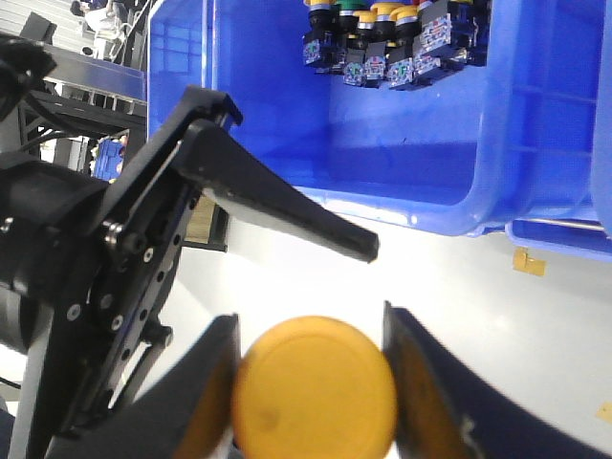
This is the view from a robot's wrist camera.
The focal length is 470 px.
### How far away does the surface at (312, 226) sit from the point where this was shot (centimetres)? Roughly is fine. Answer in JSON.
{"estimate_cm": 16}

### In terms of depth, which comes first from the camera: the surface at (267, 153) or the surface at (312, 237)? Answer in JSON.
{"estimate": "surface at (312, 237)"}

### Depth estimate for the surface at (177, 205), please. (Unit: centimetres) Roughly is fine. Answer in JSON.
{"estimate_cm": 19}

### Estimate depth: the surface at (297, 220). (Unit: centimetres) Roughly is fine. Answer in JSON.
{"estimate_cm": 16}

